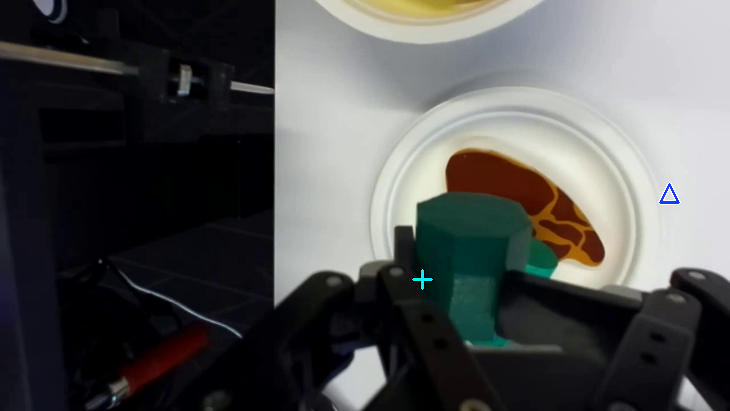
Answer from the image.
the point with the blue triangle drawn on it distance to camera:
22 centimeters.
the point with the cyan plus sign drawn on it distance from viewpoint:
14 centimeters.
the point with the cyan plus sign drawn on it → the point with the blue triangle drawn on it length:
17 centimeters.
